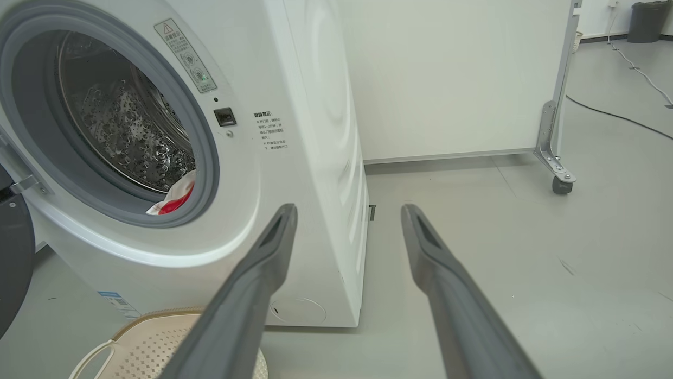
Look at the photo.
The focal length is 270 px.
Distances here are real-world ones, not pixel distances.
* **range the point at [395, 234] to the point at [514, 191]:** 0.414 m
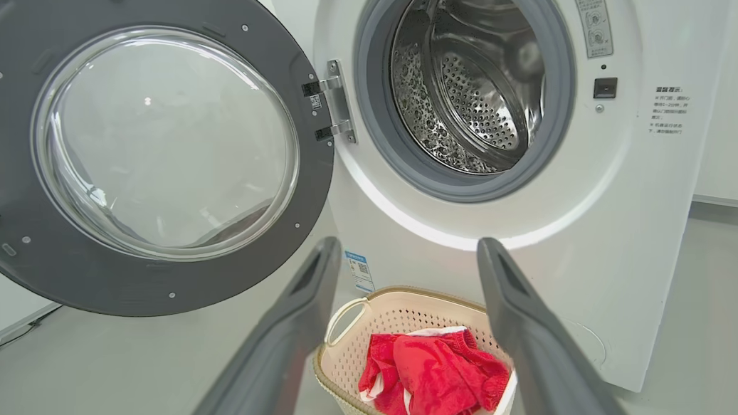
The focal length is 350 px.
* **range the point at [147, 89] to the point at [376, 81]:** 0.312 m
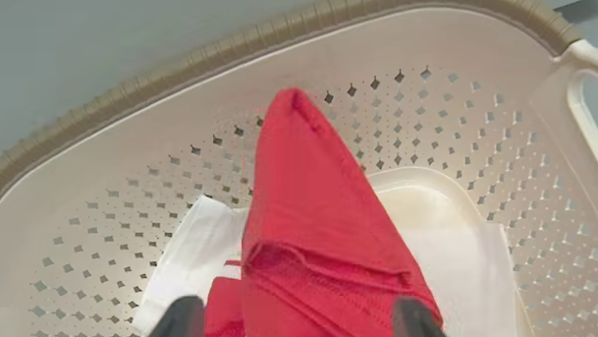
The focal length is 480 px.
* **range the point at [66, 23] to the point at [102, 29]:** 0.014 m
